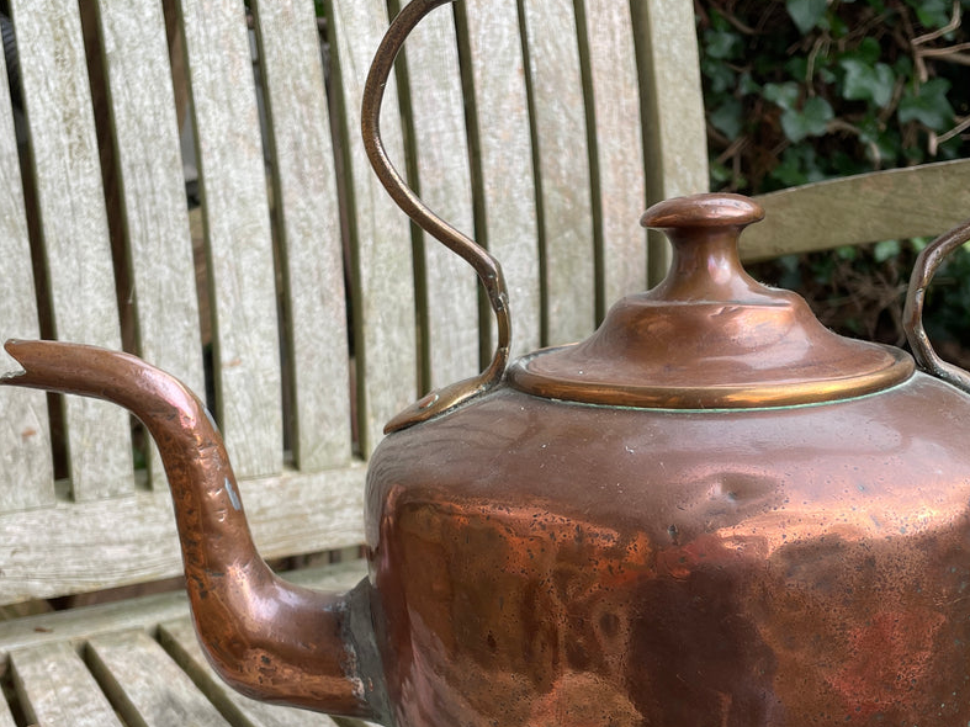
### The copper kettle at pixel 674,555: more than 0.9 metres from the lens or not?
No.

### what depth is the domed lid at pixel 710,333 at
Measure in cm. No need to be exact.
41 centimetres.

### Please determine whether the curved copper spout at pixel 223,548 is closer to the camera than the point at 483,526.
No.

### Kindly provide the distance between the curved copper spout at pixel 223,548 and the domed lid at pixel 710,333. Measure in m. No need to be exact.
0.15 metres.

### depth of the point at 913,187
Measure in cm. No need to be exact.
64 centimetres.

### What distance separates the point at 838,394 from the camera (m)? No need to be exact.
0.40 metres.

